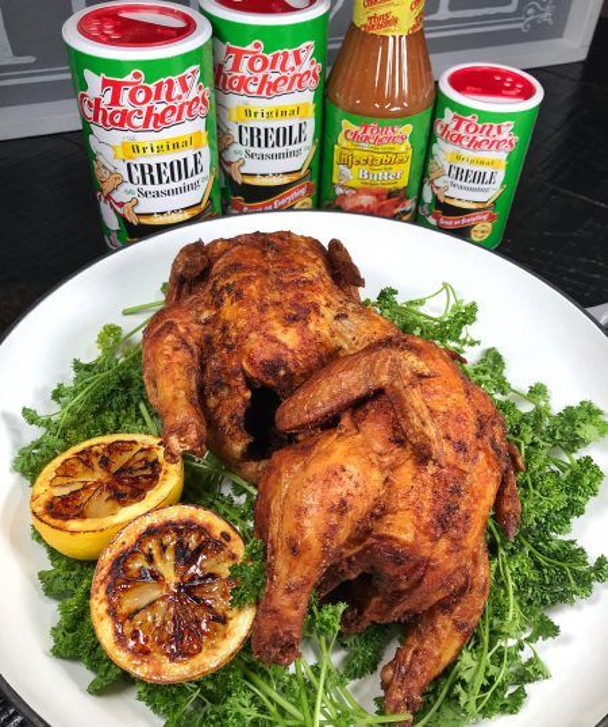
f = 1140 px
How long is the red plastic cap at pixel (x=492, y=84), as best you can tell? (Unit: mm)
53 mm

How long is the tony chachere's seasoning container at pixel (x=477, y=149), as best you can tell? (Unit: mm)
105 mm

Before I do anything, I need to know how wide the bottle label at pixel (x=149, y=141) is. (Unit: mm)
71 mm

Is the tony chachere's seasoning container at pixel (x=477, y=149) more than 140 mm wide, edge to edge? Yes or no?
no

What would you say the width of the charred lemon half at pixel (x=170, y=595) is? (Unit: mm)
72 mm

